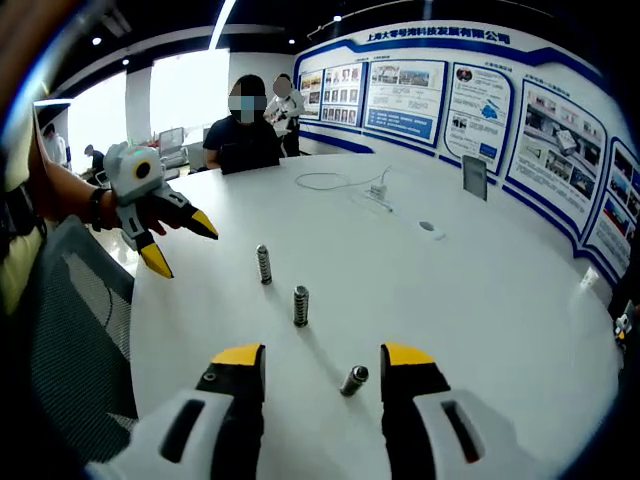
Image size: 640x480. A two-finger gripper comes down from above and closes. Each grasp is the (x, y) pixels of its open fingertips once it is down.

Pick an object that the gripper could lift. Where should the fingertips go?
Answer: [[287, 327], [313, 293]]

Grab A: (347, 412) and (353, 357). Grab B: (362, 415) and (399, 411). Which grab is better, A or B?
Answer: A

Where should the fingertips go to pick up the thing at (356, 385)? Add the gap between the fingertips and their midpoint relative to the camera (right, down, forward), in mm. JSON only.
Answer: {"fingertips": [[335, 374], [370, 394]], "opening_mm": 36, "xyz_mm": [25, 118, 152]}

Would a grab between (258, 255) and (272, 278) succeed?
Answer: Yes

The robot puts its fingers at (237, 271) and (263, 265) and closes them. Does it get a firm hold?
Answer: No

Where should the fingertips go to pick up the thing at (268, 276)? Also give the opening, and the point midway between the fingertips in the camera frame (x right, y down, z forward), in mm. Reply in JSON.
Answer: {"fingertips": [[242, 270], [286, 262]], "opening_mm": 59, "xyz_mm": [-77, 25, 265]}

